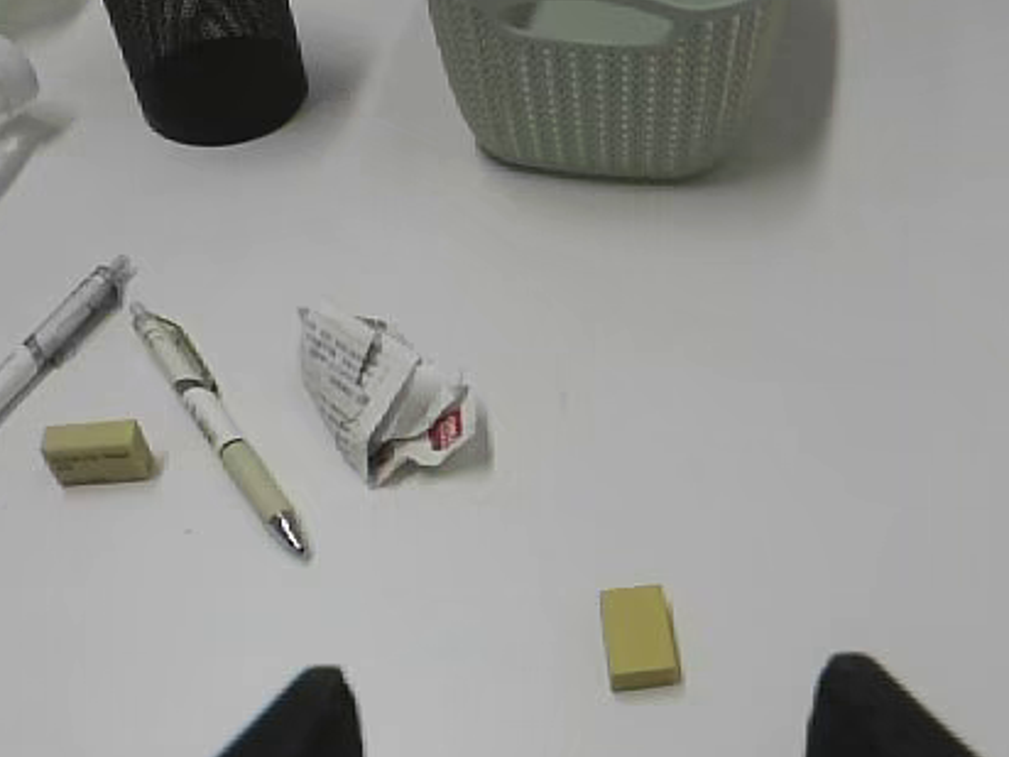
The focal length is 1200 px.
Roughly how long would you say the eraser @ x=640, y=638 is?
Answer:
1.3 inches
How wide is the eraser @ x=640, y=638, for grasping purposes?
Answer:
0.9 inches
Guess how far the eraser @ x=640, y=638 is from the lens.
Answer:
14.8 inches
